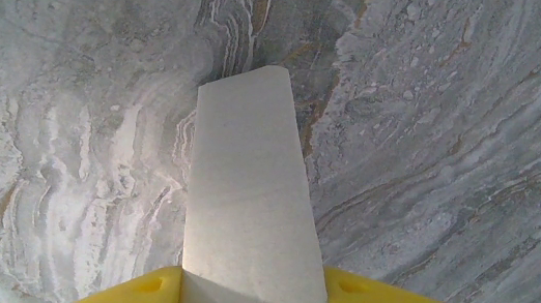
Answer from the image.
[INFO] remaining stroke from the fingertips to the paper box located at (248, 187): 0.5 inches
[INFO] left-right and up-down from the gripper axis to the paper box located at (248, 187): 0.0 inches to the left, 0.8 inches up
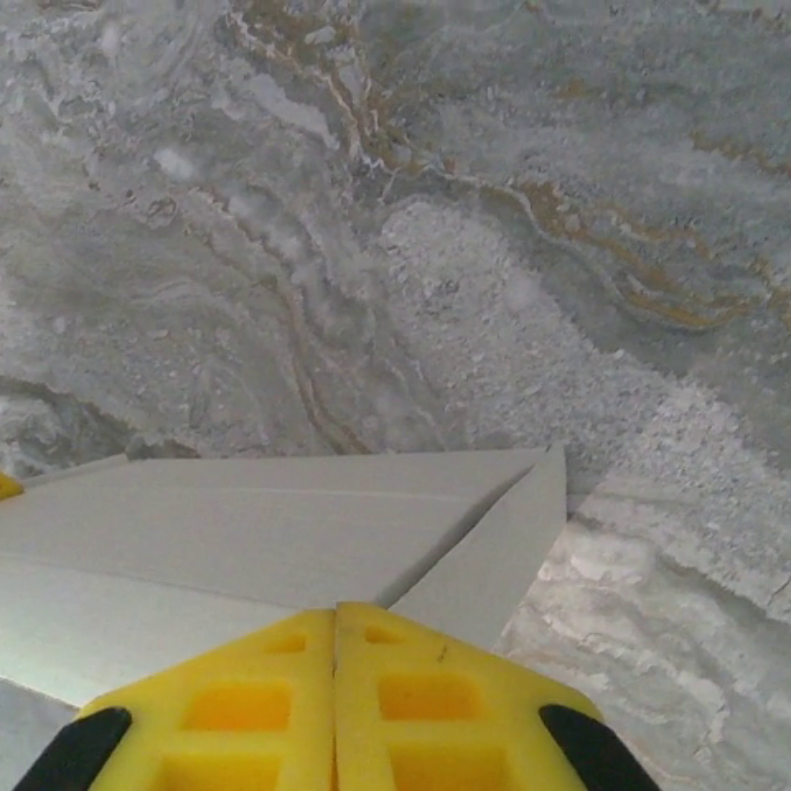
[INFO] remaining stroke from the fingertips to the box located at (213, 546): 1.9 inches
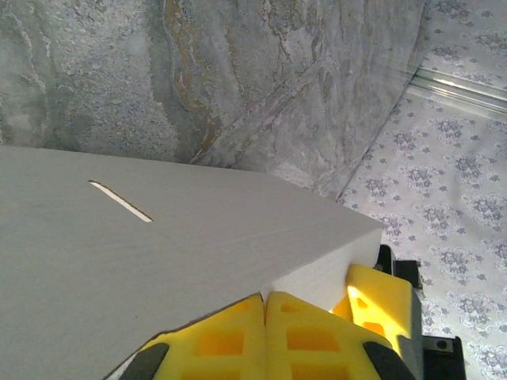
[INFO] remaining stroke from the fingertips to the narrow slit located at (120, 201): 1.5 inches
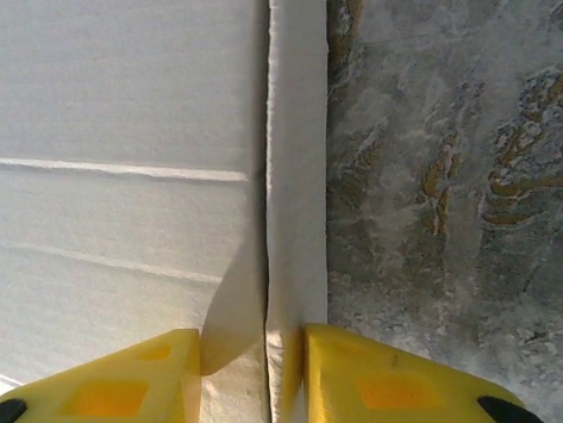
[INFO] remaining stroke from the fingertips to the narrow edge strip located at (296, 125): 1.0 inches
